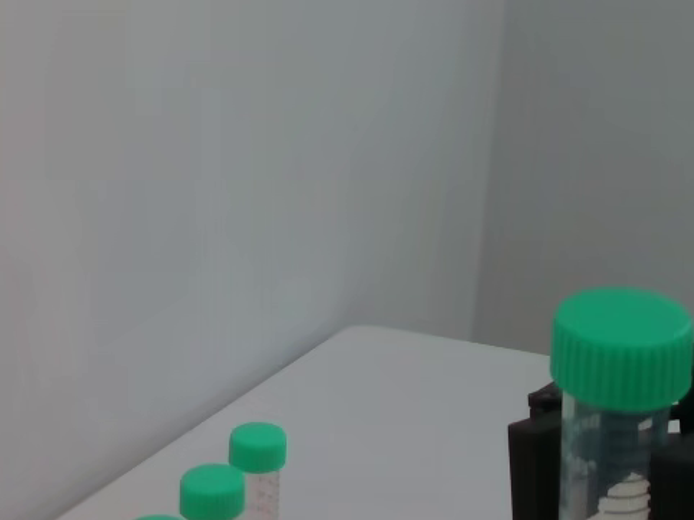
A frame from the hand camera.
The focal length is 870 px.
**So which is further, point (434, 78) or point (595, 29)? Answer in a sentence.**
Point (595, 29) is further away.

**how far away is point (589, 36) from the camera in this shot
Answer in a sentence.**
I'd say 112.7 centimeters.

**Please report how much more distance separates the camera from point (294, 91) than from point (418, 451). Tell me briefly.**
Around 9.0 centimeters deeper.

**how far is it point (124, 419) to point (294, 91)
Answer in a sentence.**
That's roughly 27.8 centimeters.

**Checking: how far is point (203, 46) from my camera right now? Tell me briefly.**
Estimated at 55.5 centimeters.

